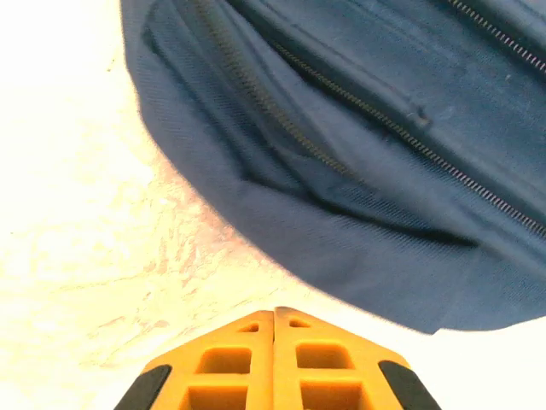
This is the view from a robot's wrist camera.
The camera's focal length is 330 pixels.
The point at <434, 237> appears at a camera distance of 16 cm.
Relative to the camera, the point at <107, 243> sits at a depth of 15 cm.
From the viewpoint of this photo, the point at <376, 288> is 15 cm away.
